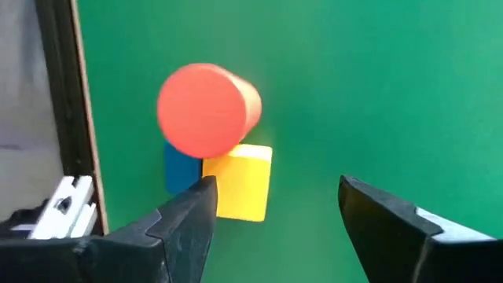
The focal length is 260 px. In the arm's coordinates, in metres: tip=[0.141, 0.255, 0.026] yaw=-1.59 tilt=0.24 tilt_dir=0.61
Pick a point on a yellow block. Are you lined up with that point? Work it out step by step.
Yellow block: pixel (240, 168)
Where the gripper would land: (284, 166)
Error right in the image ~ -0.018 m
Error up in the image ~ 0.007 m
Image right, in the arm's axes = (cos(yaw), sin(yaw)) = (cos(-1.59), sin(-1.59)) = (-0.019, -1.000)
Image up, in the arm's axes = (-sin(yaw), cos(yaw)) = (1.000, -0.019)
Move = error right * image right + error up * image up = -0.018 * (-0.019, -1.000) + 0.007 * (1.000, -0.019) = (0.007, 0.018) m
Goal = tip + move = (0.141, 0.255) + (0.007, 0.018) = (0.148, 0.273) m
Distance to move = sqrt(0.007**2 + 0.018**2) = 0.019 m
Lined up (within 0.02 m)? 0.019 < 0.02, so yes
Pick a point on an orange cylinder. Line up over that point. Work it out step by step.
Orange cylinder: pixel (208, 102)
Where the gripper would land: (284, 166)
Error right in the image ~ -0.021 m
Error up in the image ~ 0.036 m
Image right, in the arm's axes = (cos(yaw), sin(yaw)) = (cos(-1.59), sin(-1.59)) = (-0.019, -1.000)
Image up, in the arm's axes = (-sin(yaw), cos(yaw)) = (1.000, -0.019)
Move = error right * image right + error up * image up = -0.021 * (-0.019, -1.000) + 0.036 * (1.000, -0.019) = (0.036, 0.020) m
Goal = tip + move = (0.141, 0.255) + (0.036, 0.020) = (0.177, 0.275) m
Distance to move = sqrt(0.036**2 + 0.020**2) = 0.041 m
Lined up before moving (within 0.02 m)? 0.041 >= 0.02, so no
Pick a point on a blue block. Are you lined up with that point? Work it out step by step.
Blue block: pixel (182, 165)
Where the gripper would land: (284, 166)
Error right in the image ~ -0.055 m
Error up in the image ~ 0.001 m
Image right, in the arm's axes = (cos(yaw), sin(yaw)) = (cos(-1.59), sin(-1.59)) = (-0.019, -1.000)
Image up, in the arm's axes = (-sin(yaw), cos(yaw)) = (1.000, -0.019)
Move = error right * image right + error up * image up = -0.055 * (-0.019, -1.000) + 0.001 * (1.000, -0.019) = (0.002, 0.055) m
Goal = tip + move = (0.141, 0.255) + (0.002, 0.055) = (0.143, 0.310) m
Distance to move = sqrt(0.002**2 + 0.055**2) = 0.055 m
Lined up (within 0.02 m)? 0.055 >= 0.02, so no
